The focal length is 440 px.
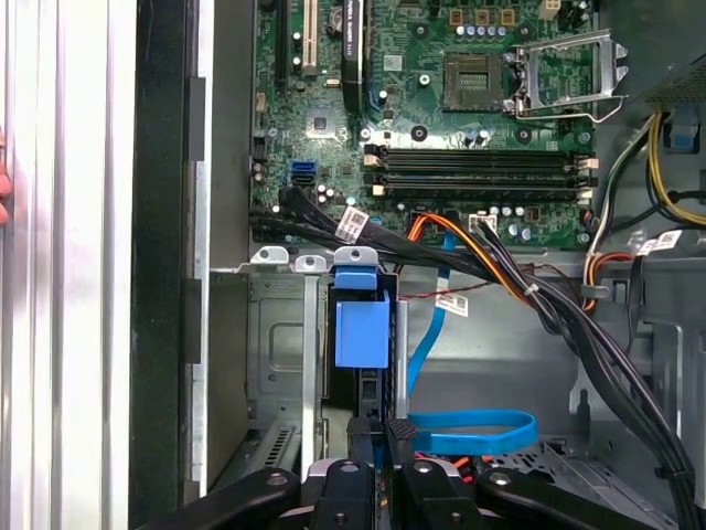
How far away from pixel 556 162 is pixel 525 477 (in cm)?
26.4

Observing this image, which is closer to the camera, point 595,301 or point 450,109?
point 595,301

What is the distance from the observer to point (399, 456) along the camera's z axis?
0.12 metres

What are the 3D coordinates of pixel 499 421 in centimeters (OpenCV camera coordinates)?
(7.0, 7.1, 20.7)

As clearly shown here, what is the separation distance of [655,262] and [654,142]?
10.5cm

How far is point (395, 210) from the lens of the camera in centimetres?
31.4

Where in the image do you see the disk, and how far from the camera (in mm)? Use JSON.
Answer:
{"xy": [363, 332], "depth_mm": 175}

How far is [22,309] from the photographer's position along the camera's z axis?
0.34 meters

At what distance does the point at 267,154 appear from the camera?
314 millimetres

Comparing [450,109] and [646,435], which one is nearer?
[646,435]

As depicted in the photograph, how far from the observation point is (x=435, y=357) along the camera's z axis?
13.15 inches

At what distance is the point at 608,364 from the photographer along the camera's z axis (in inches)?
8.63

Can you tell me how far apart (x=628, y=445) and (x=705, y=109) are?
0.757 feet

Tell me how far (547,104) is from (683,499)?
0.25 m

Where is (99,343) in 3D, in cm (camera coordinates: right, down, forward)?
(-19.7, 5.7, 34.0)

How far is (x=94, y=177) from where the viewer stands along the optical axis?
13.45 inches

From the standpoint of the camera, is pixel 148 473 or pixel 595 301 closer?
pixel 148 473

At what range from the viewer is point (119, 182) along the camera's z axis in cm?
34.1
